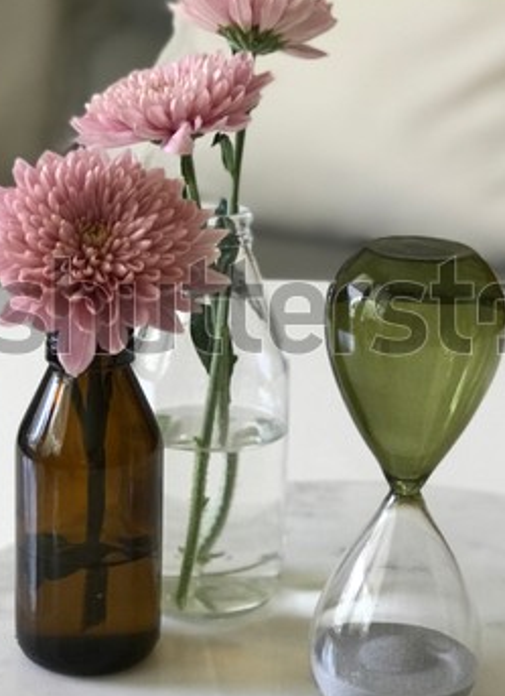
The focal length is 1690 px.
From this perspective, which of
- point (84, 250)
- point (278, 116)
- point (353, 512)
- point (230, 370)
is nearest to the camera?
point (84, 250)

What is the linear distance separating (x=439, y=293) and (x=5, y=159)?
1311 mm

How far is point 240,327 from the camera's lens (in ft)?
2.44

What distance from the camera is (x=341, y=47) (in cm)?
175

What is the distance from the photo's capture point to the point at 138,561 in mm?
706

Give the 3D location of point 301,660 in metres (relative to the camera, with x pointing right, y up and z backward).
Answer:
(0.02, -0.13, -0.73)

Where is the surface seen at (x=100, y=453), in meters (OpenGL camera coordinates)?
(-0.06, -0.04, -0.69)

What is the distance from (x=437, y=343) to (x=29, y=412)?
18cm

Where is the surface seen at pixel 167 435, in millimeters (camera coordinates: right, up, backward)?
(-38, -39, -756)

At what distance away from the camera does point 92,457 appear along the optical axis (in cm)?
69

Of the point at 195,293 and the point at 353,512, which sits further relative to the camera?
the point at 353,512

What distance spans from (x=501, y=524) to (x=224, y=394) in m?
0.21

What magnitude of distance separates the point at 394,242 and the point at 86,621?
0.20 m

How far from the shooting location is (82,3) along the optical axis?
1970 millimetres

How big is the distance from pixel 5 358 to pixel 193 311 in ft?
1.46

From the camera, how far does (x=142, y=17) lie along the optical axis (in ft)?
6.36

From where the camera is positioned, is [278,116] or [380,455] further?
[278,116]

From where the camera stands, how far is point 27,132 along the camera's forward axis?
190cm

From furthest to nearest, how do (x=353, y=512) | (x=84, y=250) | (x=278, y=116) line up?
(x=278, y=116)
(x=353, y=512)
(x=84, y=250)

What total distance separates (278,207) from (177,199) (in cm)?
119

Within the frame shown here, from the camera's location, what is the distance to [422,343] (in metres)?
0.65

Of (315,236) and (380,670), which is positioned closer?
(380,670)

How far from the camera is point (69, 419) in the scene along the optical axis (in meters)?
0.69
